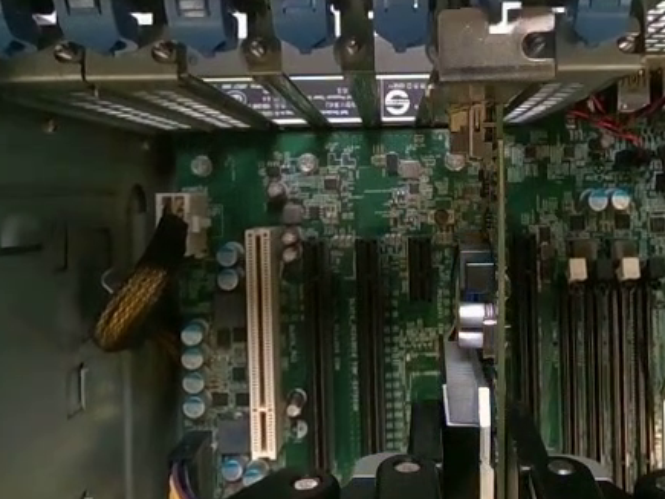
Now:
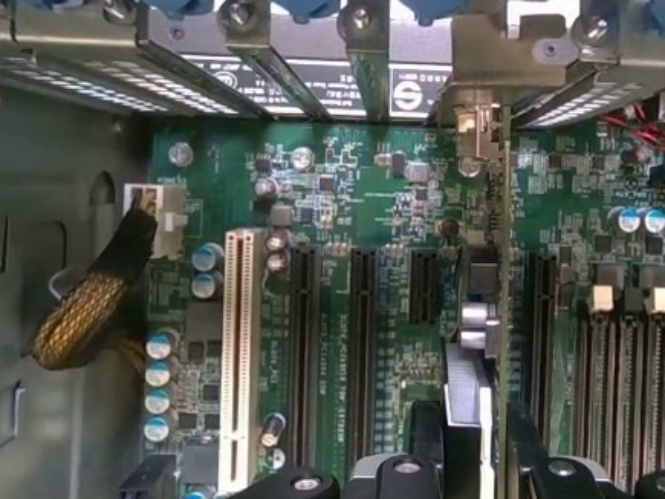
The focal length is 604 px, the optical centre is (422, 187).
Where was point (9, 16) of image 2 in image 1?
[80, 61]
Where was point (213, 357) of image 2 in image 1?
[239, 342]
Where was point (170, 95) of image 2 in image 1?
[194, 115]
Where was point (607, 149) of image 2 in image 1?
[576, 139]
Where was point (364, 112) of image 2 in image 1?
[359, 119]
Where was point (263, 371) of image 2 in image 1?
[284, 351]
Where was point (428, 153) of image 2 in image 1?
[418, 152]
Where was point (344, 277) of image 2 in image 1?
[350, 265]
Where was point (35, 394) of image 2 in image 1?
[95, 374]
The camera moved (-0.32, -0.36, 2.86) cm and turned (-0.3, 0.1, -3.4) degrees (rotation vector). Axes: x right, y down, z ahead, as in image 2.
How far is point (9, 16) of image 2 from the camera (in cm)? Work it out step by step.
In image 1: (80, 61)
Lens distortion: small
Without the rotation = (80, 61) rotated by (0.3, -0.1, 3.4) degrees = (86, 37)
Disparity in x = 86 - 9 = 77 px
Pixels from centre = 86 - 422 = -336 px
Depth = (focal length · move right - pixels from centre · move ahead) / disparity = (604 · (-0.32) - (-336) · 2.86) / 77 = (-193.28 - (-960.96)) / 77 = 767.68 / 77 = 10.0 cm
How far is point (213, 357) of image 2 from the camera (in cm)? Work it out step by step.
In image 1: (239, 342)
Lens distortion: small
Without the rotation = (239, 342) rotated by (0.3, -0.1, 3.4) degrees = (229, 328)
Disparity in y = 328 - 357 = -29 px
Pixels from centre = 328 - 187 = 141 px
Depth = (focal length · move down - pixels from centre · move ahead) / disparity = (604 · (-0.36) - 141 · 2.86) / (-29) = (-217.44 - 403.26) / (-29) = -620.7 / (-29) = 21.4 cm
